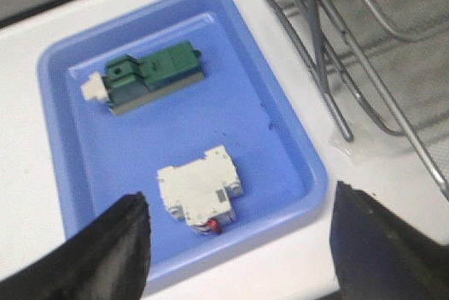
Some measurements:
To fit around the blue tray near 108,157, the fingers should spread 25 cm.
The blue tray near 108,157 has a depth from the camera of 48 cm.
